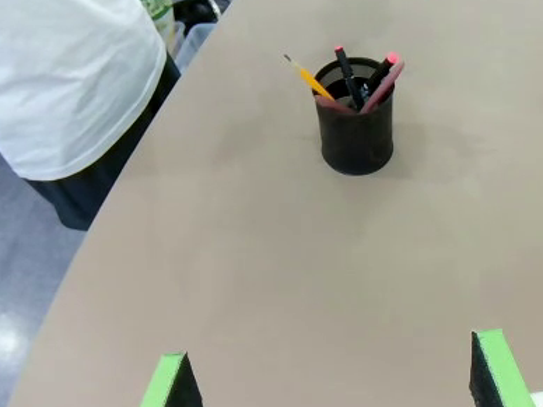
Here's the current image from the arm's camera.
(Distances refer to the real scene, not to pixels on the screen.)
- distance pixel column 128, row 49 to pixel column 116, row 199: 27.0 centimetres.
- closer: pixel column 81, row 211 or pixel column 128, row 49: Pixel column 128, row 49.
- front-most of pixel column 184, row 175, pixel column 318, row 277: Pixel column 318, row 277.
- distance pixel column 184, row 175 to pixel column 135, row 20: 31.0 centimetres.
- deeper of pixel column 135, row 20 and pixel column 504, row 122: Pixel column 135, row 20.
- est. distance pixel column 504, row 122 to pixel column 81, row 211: 71.0 centimetres.
